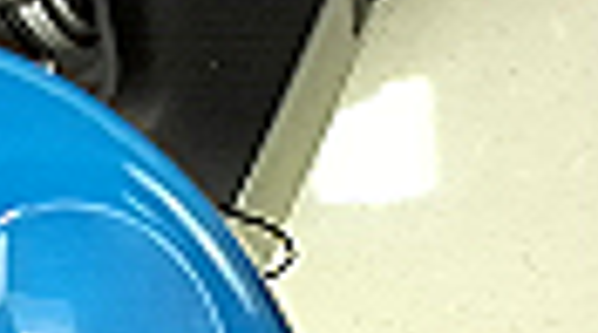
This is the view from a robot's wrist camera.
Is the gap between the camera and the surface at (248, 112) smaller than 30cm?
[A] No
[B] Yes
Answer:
A
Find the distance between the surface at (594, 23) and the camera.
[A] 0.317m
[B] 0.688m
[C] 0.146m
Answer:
B
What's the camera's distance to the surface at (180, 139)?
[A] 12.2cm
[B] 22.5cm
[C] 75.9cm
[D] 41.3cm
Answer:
D
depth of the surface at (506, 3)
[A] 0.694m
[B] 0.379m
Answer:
A
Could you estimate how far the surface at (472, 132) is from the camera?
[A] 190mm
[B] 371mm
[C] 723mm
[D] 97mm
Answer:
C
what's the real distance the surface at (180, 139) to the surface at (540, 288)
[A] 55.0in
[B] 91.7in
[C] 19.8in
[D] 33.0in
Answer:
C
